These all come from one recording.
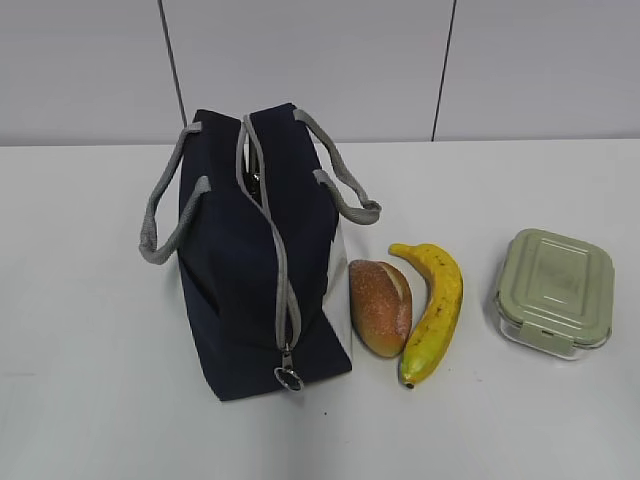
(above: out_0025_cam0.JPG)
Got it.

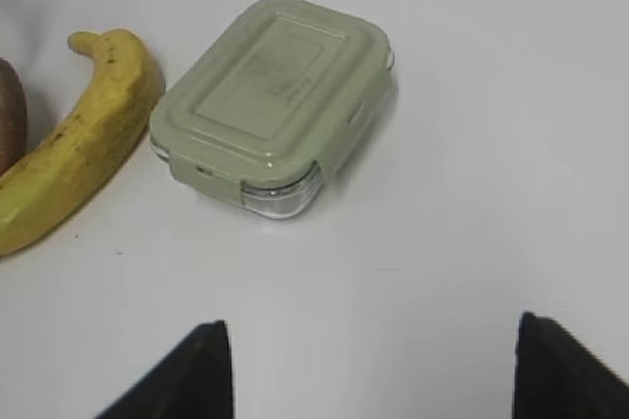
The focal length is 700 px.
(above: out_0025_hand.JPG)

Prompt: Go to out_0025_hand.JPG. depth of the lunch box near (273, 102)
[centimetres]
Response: 39.8 centimetres.

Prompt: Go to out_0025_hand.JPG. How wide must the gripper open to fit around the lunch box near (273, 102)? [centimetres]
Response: 11.0 centimetres.

